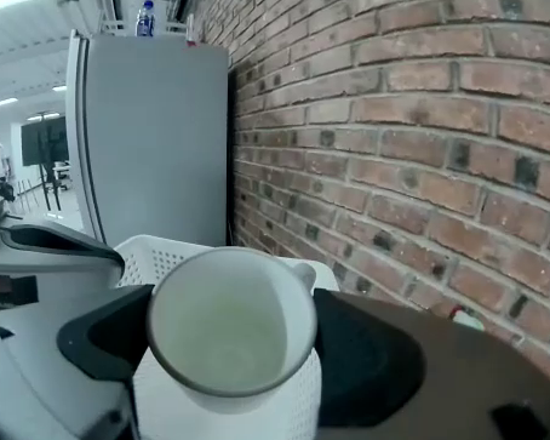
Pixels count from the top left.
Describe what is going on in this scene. A gripper with dark jaws is holding a white mug over a white perforated plastic basket. Behind it stand a tall grey cabinet-like unit with a bottle on top and a brick wall. A bright room with ceiling lights is visible in the background on the left.
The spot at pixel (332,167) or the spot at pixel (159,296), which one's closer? The spot at pixel (159,296).
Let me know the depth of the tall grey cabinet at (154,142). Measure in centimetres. ~47.9 cm.
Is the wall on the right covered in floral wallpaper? No, it's brick.
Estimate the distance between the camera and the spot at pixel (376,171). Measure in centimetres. ~32.9 cm.
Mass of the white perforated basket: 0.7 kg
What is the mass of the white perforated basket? 0.7 kg
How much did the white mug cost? The photo doesn't show what the mug cost.
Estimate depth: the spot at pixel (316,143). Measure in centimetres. ~41.8 cm.
